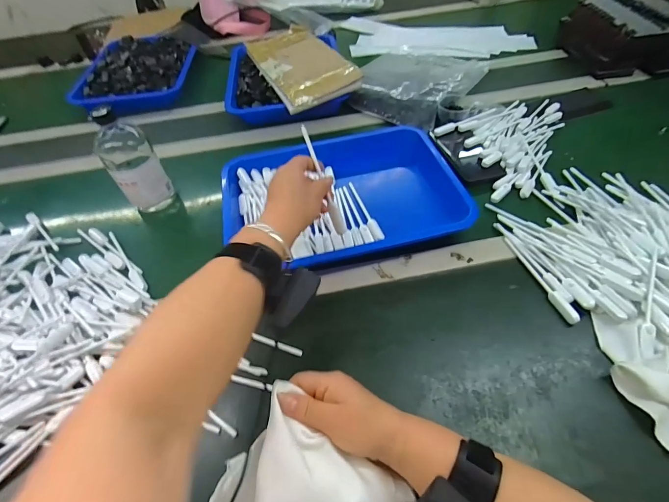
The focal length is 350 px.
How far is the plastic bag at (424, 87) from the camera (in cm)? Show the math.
Edges: (361, 68), (480, 81)
Real size: about 27.3 cm
Apparent size = sqrt((480 - 361)^2 + (81 - 68)^2) = 120 px
Depth = focal length * real size / apparent size = 350 * 27.3 / 120 = 79.6 cm
